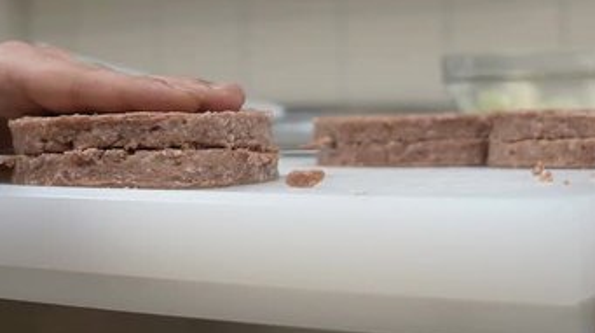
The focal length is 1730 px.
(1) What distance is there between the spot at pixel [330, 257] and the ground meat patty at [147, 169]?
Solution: 13.2 cm
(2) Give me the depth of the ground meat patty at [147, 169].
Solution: 72.0 cm
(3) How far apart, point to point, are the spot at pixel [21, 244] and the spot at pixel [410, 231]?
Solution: 16.4 cm
